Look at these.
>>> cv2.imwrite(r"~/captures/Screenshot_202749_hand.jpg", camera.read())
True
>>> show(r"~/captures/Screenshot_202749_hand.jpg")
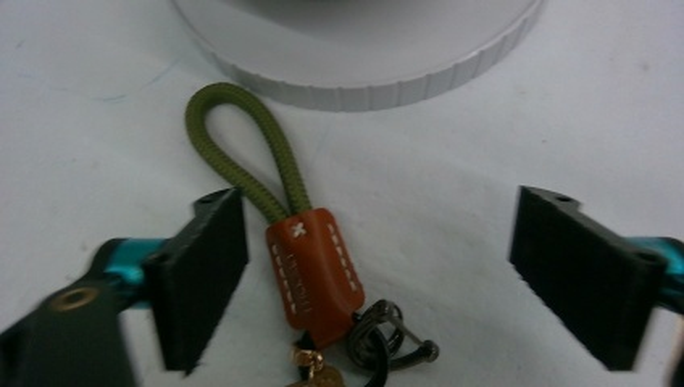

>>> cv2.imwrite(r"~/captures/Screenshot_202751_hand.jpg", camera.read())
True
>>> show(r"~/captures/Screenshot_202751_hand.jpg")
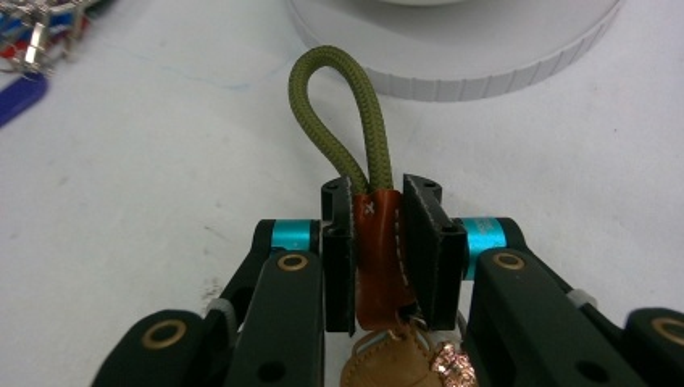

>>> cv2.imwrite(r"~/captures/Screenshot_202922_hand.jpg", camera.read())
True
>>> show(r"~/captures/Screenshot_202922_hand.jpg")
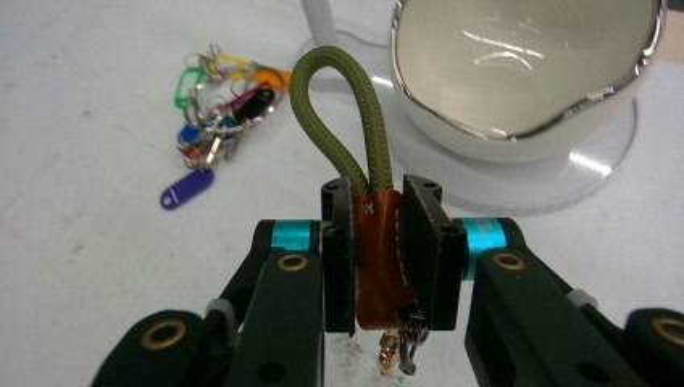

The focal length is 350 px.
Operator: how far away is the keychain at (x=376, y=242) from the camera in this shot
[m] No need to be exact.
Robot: About 0.10 m
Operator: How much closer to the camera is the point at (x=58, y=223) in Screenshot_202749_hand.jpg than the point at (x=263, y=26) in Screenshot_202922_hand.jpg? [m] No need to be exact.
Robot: 0.22 m
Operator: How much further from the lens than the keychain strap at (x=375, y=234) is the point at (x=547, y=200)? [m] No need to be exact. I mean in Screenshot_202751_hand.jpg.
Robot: About 0.04 m
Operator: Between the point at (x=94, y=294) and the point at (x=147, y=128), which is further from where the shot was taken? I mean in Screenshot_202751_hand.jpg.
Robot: The point at (x=147, y=128)
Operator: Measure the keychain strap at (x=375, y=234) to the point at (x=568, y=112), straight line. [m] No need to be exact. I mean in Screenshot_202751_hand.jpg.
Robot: About 0.11 m
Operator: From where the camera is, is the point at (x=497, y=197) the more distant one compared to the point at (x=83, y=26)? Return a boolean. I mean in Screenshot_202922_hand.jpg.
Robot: False
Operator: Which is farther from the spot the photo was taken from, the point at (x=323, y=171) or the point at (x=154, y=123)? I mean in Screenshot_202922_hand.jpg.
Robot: The point at (x=154, y=123)
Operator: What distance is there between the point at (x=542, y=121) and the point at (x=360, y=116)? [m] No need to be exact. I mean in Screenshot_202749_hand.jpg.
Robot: About 0.07 m
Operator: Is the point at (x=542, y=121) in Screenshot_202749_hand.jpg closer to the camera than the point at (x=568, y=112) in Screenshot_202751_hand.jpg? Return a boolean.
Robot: True
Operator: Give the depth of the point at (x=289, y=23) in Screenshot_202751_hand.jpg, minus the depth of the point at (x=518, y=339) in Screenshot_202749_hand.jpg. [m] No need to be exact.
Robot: 0.08 m
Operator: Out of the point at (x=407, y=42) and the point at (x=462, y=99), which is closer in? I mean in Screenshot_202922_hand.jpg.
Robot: The point at (x=407, y=42)
